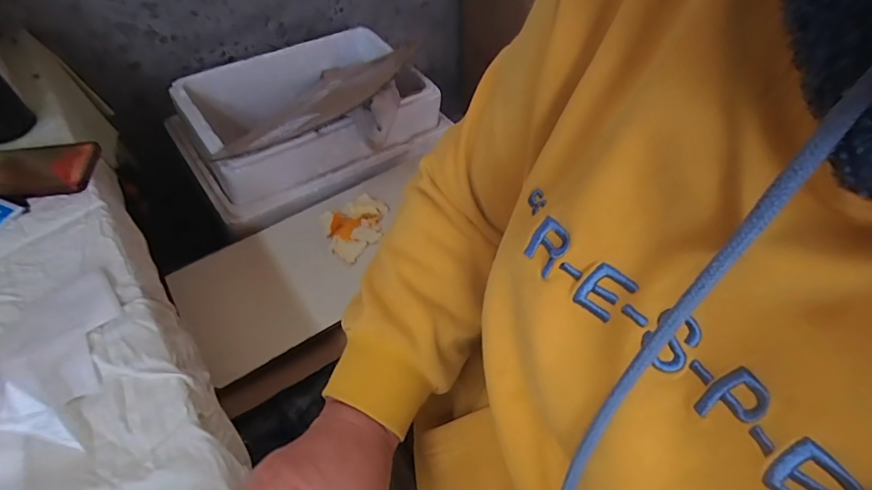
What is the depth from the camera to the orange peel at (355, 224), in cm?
76.6
